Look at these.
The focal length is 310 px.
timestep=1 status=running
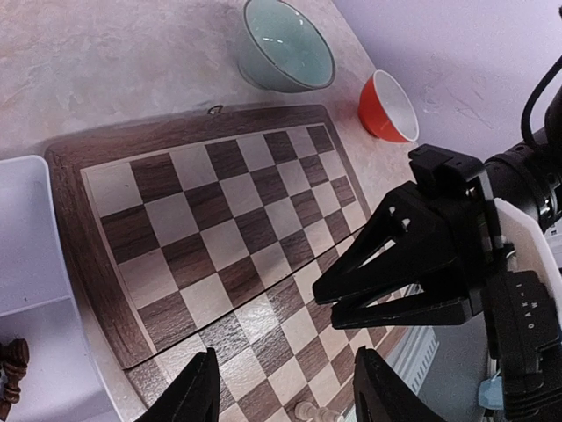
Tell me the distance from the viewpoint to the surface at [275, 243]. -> 25 cm.
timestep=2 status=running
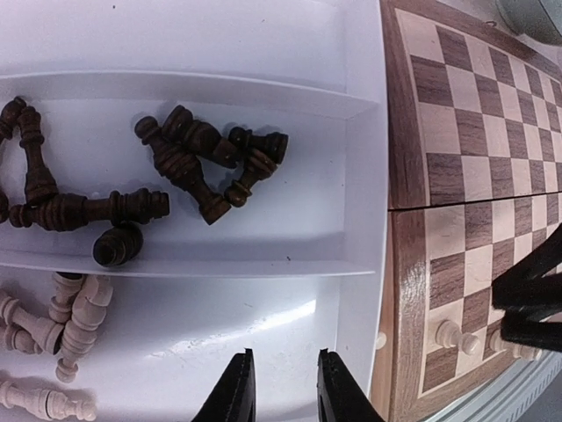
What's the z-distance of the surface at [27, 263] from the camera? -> 11 cm.
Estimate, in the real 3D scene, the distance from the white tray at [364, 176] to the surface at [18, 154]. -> 18 cm.
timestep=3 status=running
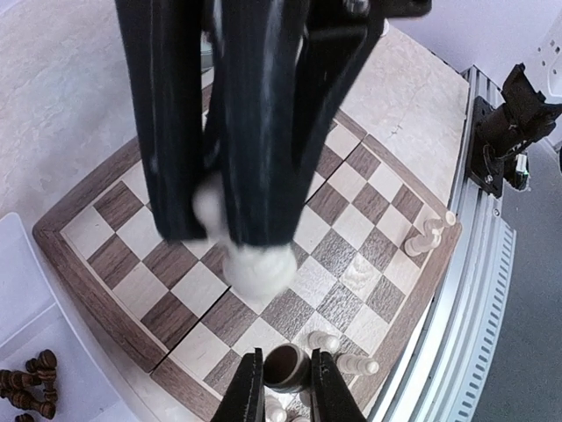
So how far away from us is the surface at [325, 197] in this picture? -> 26 cm.
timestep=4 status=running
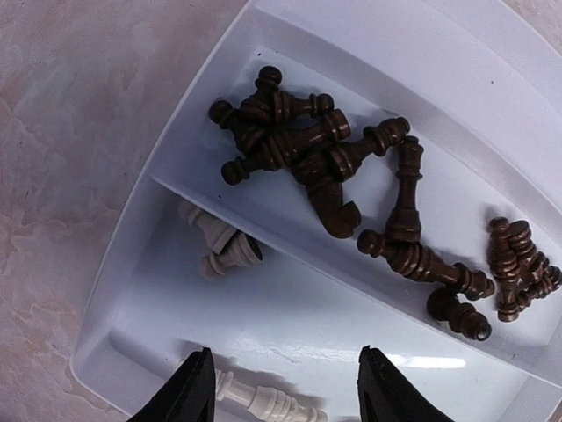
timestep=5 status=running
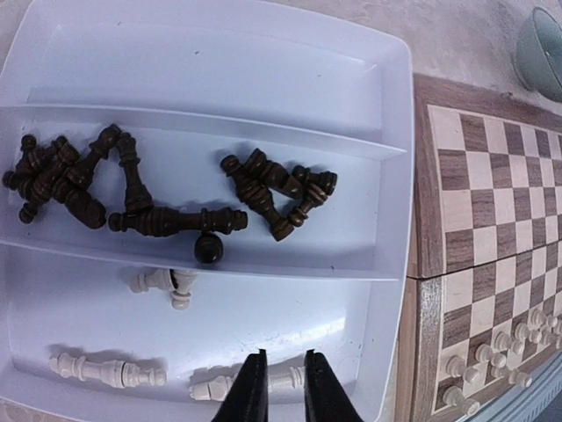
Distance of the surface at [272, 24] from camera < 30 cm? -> Yes.
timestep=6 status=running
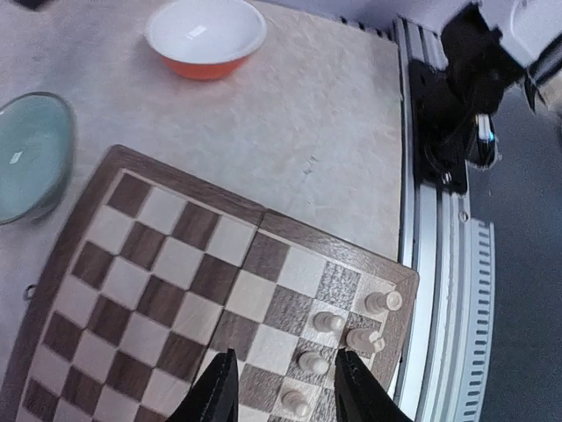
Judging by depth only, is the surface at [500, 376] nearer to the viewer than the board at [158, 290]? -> No.
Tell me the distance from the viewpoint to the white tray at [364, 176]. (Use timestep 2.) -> 15 cm.
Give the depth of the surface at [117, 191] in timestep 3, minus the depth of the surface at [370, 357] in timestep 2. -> 8 cm.
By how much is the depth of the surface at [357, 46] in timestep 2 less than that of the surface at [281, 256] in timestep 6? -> 7 cm.
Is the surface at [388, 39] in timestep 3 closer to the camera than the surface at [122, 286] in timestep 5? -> No.
